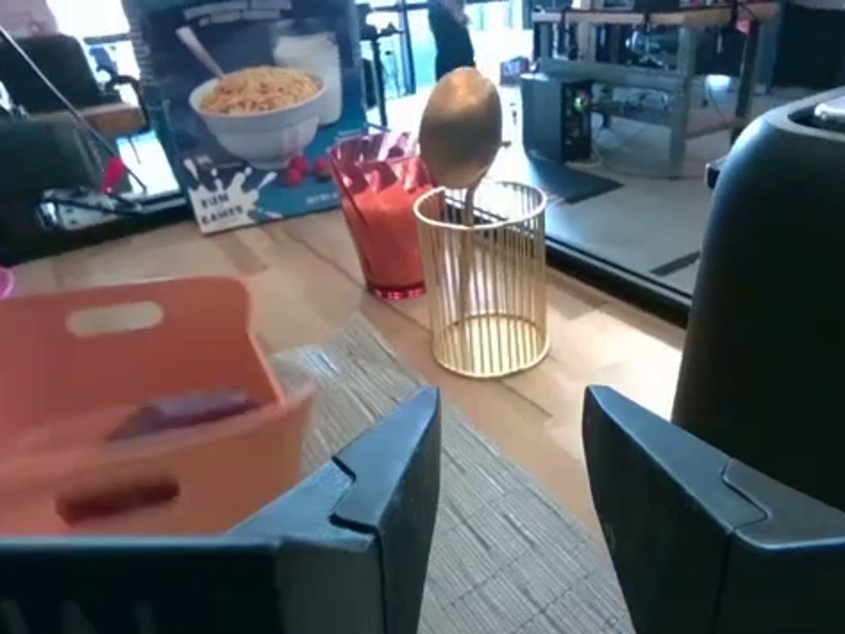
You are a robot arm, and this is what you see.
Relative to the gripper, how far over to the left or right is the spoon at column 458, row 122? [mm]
For the spoon at column 458, row 122: 17 millimeters to the left.
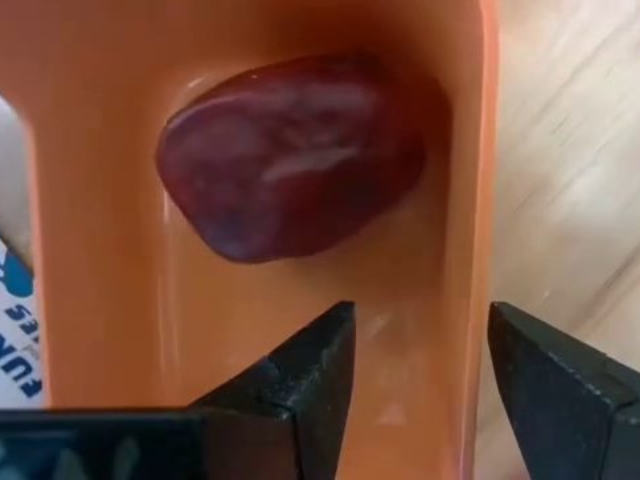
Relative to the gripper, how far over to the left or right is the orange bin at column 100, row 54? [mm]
For the orange bin at column 100, row 54: 107 millimeters to the left.
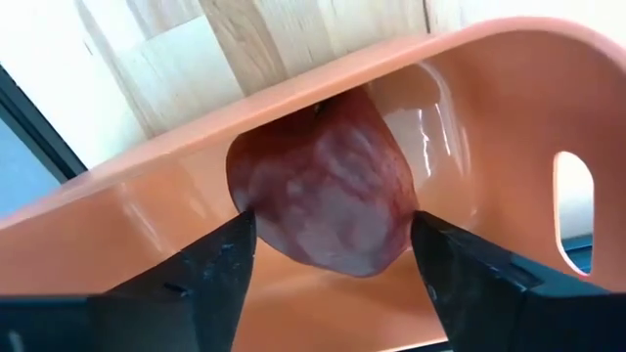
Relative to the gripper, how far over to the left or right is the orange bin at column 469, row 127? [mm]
For the orange bin at column 469, row 127: 60 millimeters to the right.
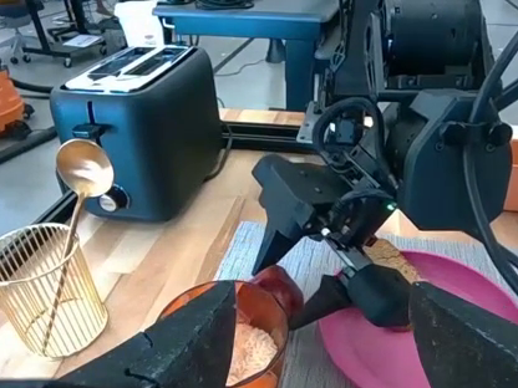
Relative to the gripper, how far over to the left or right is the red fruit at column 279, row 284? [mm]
For the red fruit at column 279, row 284: 18 millimeters to the left.
